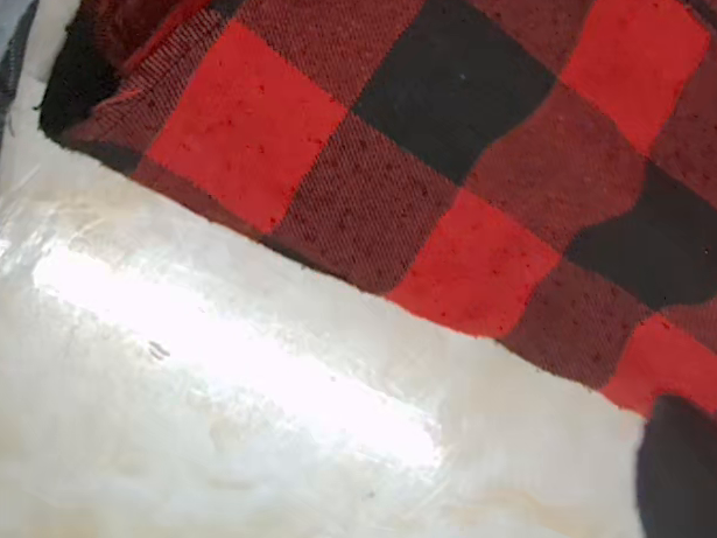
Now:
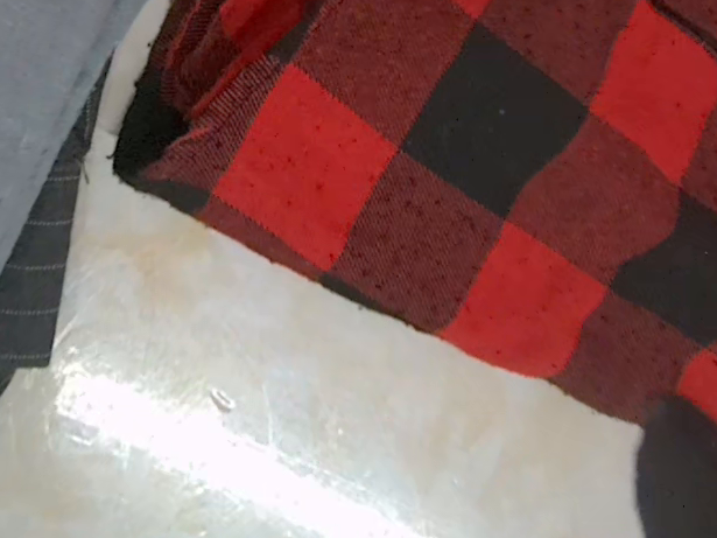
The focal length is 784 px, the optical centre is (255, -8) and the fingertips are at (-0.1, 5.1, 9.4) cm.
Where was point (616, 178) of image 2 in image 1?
[581, 149]
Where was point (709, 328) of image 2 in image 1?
[663, 295]
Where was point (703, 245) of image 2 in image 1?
[665, 215]
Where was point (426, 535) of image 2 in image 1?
[361, 475]
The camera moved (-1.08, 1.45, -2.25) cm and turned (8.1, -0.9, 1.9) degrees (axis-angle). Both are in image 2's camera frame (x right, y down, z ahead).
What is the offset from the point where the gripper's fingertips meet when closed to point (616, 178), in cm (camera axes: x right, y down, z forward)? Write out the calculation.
In image 1: (581, 149)
Lens distortion: small
Without the rotation = (581, 149) rotated by (-8.1, 0.9, -1.9) degrees = (616, 258)
Parallax in y = 258 - 178 = 80 px
Pixels from centre = 258 - (-8) = 266 px
Depth = (focal length × move down - pixels from centre × move ahead) / parallax = (784 × 1.45 - 266 × (-2.25)) / 80 = (1136.8 - (-598.5)) / 80 = 1735.3 / 80 = 21.7 cm
Right of the camera ≈ 10.1 cm
Down from the camera ≈ 4.8 cm
Offset = (right, down, depth) - fingertips = (10.1, 4.8, 21.7) - (-0.1, 5.1, 9.4) = (10.2, -0.3, 12.3) cm
Between the fingers? no
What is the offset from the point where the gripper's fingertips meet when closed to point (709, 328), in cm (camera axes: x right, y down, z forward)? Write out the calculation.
In image 1: (663, 295)
Lens distortion: small
Without the rotation = (663, 295) rotated by (-8.1, 0.9, -1.9) degrees = (720, 419)
Parallax in y = 419 - 328 = 91 px
Pixels from centre = 419 - (-8) = 427 px
Depth = (focal length × move down - pixels from centre × move ahead) / parallax = (784 × 1.45 - 427 × (-2.25)) / 91 = (1136.8 - (-960.75)) / 91 = 2097.55 / 91 = 23.1 cm
Right of the camera ≈ 13.4 cm
Down from the camera ≈ 9.3 cm
Offset = (right, down, depth) - fingertips = (13.4, 9.3, 23.1) - (-0.1, 5.1, 9.4) = (13.5, 4.2, 13.7) cm
Between the fingers? no
